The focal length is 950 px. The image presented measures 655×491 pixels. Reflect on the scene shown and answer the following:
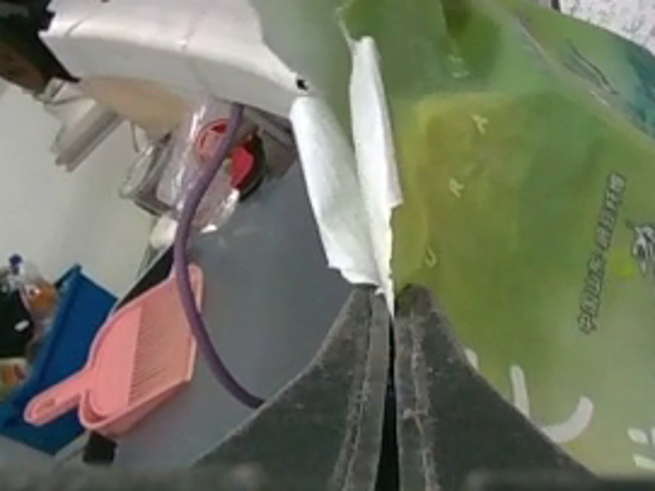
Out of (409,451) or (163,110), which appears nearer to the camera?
(409,451)

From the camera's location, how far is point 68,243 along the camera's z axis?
2998mm

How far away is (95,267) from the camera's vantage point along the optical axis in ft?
9.903

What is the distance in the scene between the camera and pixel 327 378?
10.3 cm

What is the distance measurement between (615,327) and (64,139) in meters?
1.418

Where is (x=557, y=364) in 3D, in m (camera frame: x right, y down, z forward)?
(0.041, 0.021, 0.169)

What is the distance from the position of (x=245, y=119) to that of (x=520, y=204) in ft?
2.662

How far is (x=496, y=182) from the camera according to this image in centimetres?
17.4

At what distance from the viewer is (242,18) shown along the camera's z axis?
1.774 feet

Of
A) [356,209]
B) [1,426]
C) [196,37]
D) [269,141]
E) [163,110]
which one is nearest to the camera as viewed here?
[356,209]

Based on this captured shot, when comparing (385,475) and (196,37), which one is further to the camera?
(196,37)

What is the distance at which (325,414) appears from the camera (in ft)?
0.305

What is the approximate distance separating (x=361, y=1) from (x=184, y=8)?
1.319 feet

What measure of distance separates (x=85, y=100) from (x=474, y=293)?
1.387 meters

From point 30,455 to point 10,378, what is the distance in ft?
0.876

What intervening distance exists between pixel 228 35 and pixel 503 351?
40.8 cm

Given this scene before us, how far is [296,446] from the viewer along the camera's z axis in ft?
0.281

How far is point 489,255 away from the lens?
169mm

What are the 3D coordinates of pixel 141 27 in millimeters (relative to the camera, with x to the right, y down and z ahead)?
(-108, -128, 560)

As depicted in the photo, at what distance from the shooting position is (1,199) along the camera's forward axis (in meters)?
2.929

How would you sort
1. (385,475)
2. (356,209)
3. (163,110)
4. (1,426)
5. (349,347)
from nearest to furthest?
(385,475) < (349,347) < (356,209) < (163,110) < (1,426)

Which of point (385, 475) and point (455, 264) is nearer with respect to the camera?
point (385, 475)

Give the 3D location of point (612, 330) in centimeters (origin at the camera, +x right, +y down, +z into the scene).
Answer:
(5.5, 1.6, 17.9)
